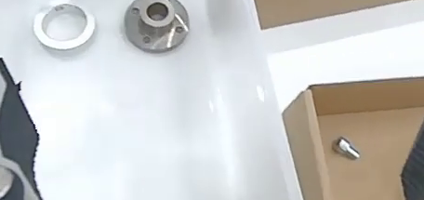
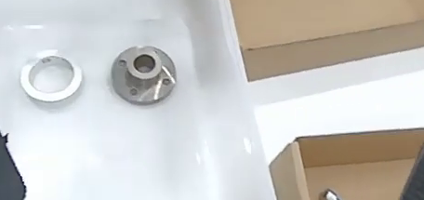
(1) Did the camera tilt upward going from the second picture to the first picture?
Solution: no
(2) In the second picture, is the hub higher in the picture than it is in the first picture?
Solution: no
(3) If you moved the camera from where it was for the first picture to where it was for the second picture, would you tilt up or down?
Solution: up
